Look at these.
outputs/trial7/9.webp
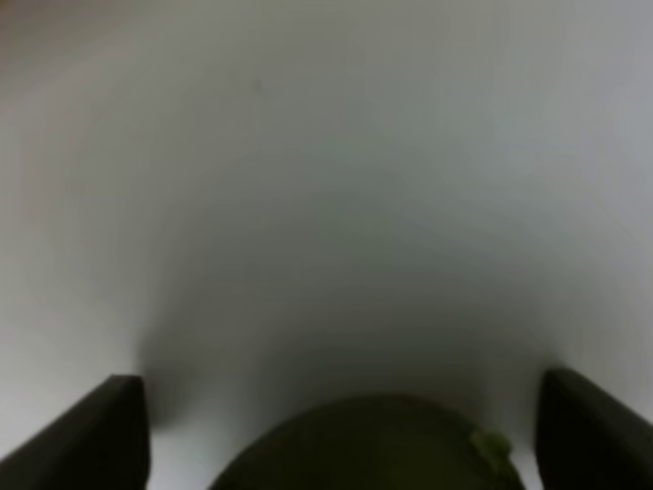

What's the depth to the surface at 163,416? I'd say 12.6 cm.
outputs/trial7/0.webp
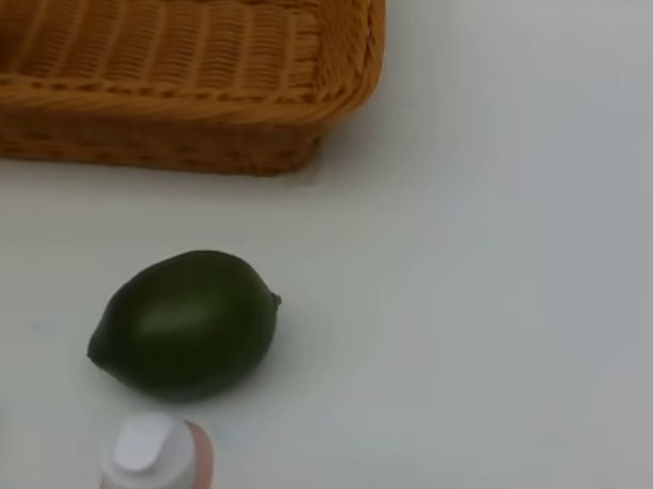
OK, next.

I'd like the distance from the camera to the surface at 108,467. Approximately 30.2 cm.
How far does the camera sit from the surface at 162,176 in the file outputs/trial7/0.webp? Its depth is about 53.2 cm.
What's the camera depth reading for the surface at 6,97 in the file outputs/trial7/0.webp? Maybe 47.3 cm.
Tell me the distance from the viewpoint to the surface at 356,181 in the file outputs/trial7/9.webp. Depth: 11.3 cm.
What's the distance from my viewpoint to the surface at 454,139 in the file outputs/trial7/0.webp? Looks like 55.9 cm.
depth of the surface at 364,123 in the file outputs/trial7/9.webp Maybe 11.0 cm.
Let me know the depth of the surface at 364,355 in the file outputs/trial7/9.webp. 12.3 cm.
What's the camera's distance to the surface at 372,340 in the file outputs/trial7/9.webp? Looks like 12.2 cm.
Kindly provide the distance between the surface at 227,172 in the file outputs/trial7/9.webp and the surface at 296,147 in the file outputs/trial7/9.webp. Estimated: 1.4 cm.
